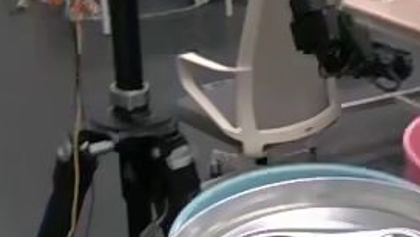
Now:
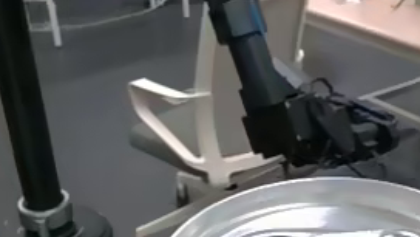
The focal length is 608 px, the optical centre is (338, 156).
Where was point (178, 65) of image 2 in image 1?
[219, 54]
